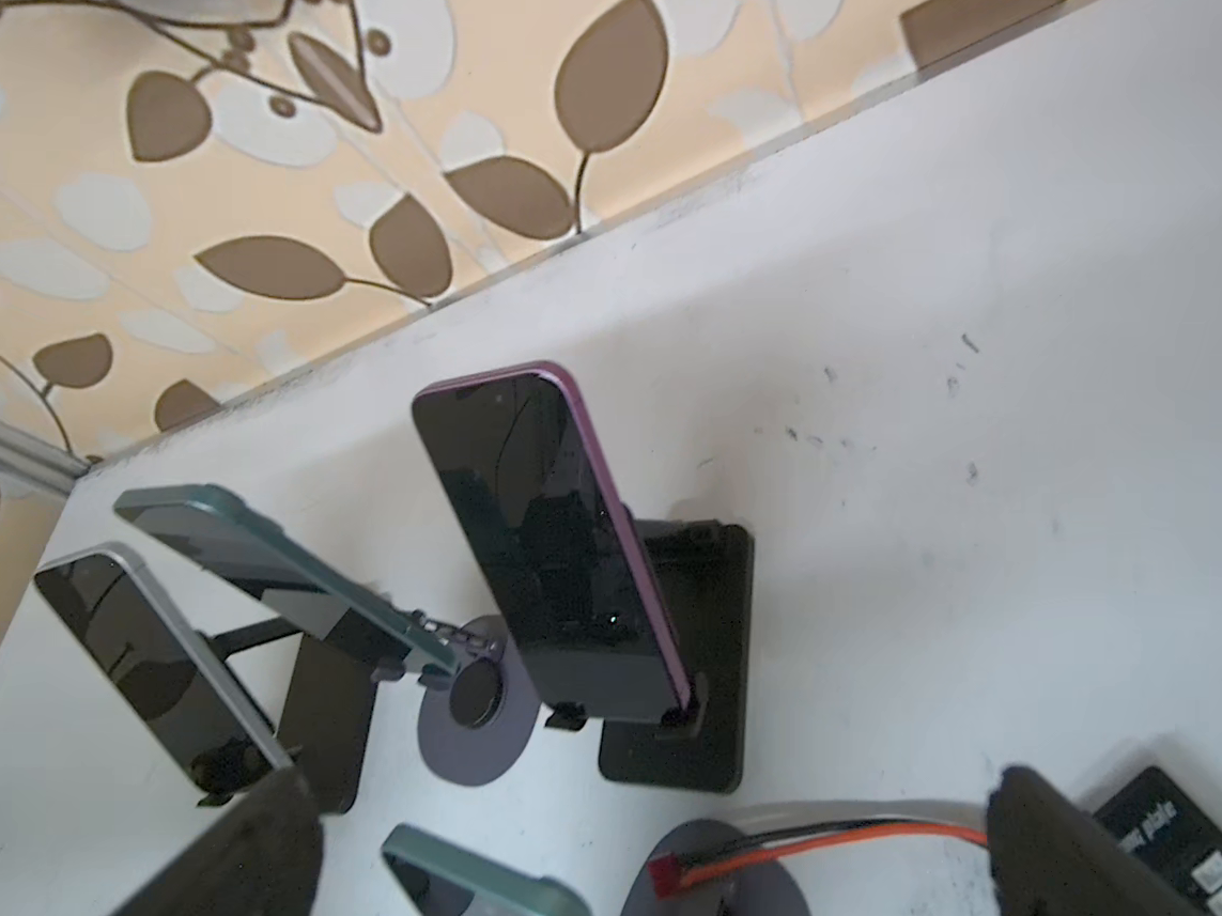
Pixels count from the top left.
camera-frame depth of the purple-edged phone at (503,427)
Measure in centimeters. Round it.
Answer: 25 cm
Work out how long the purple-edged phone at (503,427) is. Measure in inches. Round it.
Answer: 6 in
